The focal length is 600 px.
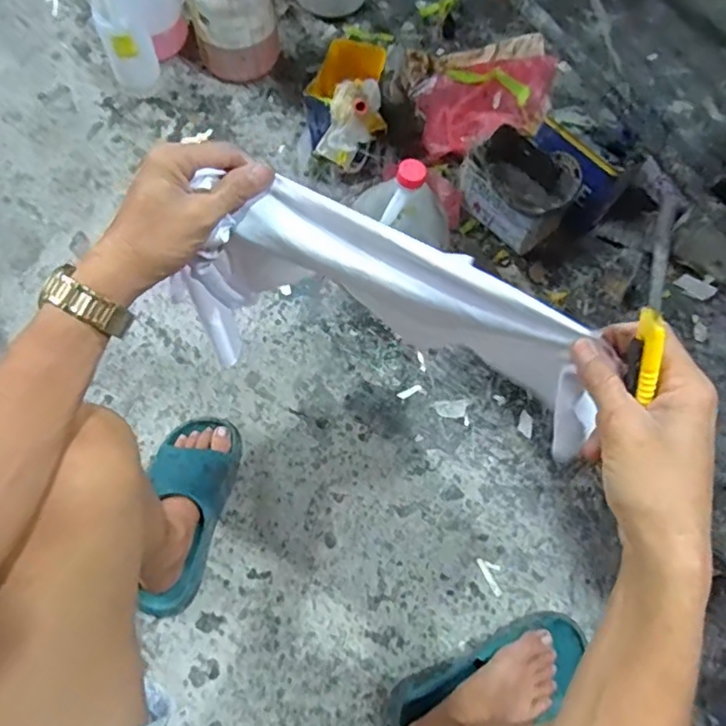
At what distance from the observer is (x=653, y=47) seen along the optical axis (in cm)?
124.6

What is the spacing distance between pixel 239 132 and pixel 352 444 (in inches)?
24.86

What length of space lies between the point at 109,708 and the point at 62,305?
0.996 ft

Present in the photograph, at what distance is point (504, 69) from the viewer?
107.8cm

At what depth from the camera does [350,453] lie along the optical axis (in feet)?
2.966

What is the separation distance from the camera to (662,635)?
0.941ft

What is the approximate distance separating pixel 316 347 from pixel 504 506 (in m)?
0.376

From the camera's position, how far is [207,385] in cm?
93.8

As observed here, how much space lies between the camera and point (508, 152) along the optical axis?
987 millimetres

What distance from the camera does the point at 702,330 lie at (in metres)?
1.018

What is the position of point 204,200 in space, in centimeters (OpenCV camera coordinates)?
(-10.3, -10.6, 39.1)

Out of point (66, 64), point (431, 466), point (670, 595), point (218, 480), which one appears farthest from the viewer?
point (66, 64)

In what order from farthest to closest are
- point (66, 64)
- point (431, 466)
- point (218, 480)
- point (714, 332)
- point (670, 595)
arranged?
point (66, 64)
point (714, 332)
point (431, 466)
point (218, 480)
point (670, 595)

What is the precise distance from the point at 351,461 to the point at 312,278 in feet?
1.021

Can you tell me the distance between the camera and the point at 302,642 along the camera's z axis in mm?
801

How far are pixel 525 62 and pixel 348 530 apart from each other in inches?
34.06

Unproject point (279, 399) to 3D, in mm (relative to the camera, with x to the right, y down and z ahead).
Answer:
(-129, 57, 928)

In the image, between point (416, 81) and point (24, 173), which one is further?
point (416, 81)

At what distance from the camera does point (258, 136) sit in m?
1.123

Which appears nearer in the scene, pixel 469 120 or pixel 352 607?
pixel 352 607

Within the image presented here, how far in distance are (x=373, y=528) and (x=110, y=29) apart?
3.017 ft

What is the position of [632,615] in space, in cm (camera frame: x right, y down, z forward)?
(13.6, 12.7, 30.3)

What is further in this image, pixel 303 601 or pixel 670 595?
pixel 303 601
